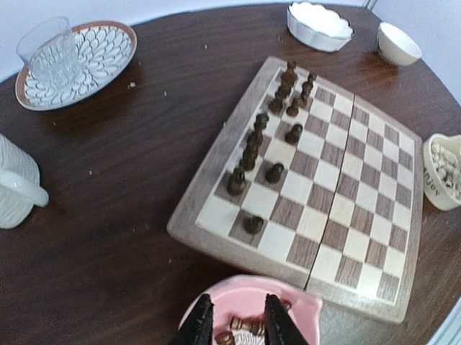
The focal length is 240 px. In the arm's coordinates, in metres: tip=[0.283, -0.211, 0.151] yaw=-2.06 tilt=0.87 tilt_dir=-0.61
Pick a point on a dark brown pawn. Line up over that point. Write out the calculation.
Dark brown pawn: pixel (292, 136)
Spot straight below the gripper: (220, 293)
Gap right in the picture ≈ 0.072 m
Gap up in the picture ≈ 0.163 m
Picture right, in the arm's axes = (cos(yaw), sin(yaw)) = (cos(-2.06), sin(-2.06)) = (-0.470, -0.883)
Picture up, in the arm's axes = (-sin(yaw), cos(yaw)) = (0.883, -0.470)
Move = gap right × picture right + gap up × picture up = 0.072 × (-0.470, -0.883) + 0.163 × (0.883, -0.470) = (0.110, -0.140) m
Goal = tip + move = (0.283, -0.211) + (0.110, -0.140) = (0.393, -0.351) m
Length of the move = √(0.110² + (-0.140)²) = 0.178 m
Lined up before moving (within 0.02 m)? 0.178 ≥ 0.02, so no
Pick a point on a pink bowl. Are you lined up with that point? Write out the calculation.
Pink bowl: pixel (239, 295)
Spot straight below the gripper: (220, 293)
Gap right in the picture ≈ 0.018 m
Gap up in the picture ≈ 0.000 m
Picture right, in the arm's axes = (cos(yaw), sin(yaw)) = (cos(-2.06), sin(-2.06)) = (-0.470, -0.883)
Picture up, in the arm's axes = (-sin(yaw), cos(yaw)) = (0.883, -0.470)
Move = gap right × picture right + gap up × picture up = 0.018 × (-0.470, -0.883) + 0.000 × (0.883, -0.470) = (-0.008, -0.016) m
Goal = tip + move = (0.283, -0.211) + (-0.008, -0.016) = (0.275, -0.227) m
Length of the move = √((-0.008)² + (-0.016)²) = 0.018 m
Lined up (within 0.02 m)? 0.018 < 0.02, so yes
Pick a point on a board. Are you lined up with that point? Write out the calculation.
Board: pixel (338, 237)
Spot straight below the gripper: (220, 293)
Gap right in the picture ≈ 0.121 m
Gap up in the picture ≈ 0.053 m
Picture right, in the arm's axes = (cos(yaw), sin(yaw)) = (cos(-2.06), sin(-2.06)) = (-0.470, -0.883)
Picture up, in the arm's axes = (-sin(yaw), cos(yaw)) = (0.883, -0.470)
Move = gap right × picture right + gap up × picture up = 0.121 × (-0.470, -0.883) + 0.053 × (0.883, -0.470) = (-0.010, -0.132) m
Goal = tip + move = (0.283, -0.211) + (-0.010, -0.132) = (0.273, -0.343) m
Length of the move = √((-0.010)² + (-0.132)²) = 0.132 m
Lined up (within 0.02 m)? 0.132 ≥ 0.02, so no
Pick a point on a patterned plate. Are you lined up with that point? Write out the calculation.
Patterned plate: pixel (106, 43)
Spot straight below the gripper: (220, 293)
Gap right in the picture ≈ -0.211 m
Gap up in the picture ≈ 0.352 m
Picture right, in the arm's axes = (cos(yaw), sin(yaw)) = (cos(-2.06), sin(-2.06)) = (-0.470, -0.883)
Picture up, in the arm's axes = (-sin(yaw), cos(yaw)) = (0.883, -0.470)
Move = gap right × picture right + gap up × picture up = -0.211 × (-0.470, -0.883) + 0.352 × (0.883, -0.470) = (0.410, 0.021) m
Goal = tip + move = (0.283, -0.211) + (0.410, 0.021) = (0.693, -0.190) m
Length of the move = √(0.410² + 0.021²) = 0.411 m
Lined up (within 0.02 m)? 0.411 ≥ 0.02, so no
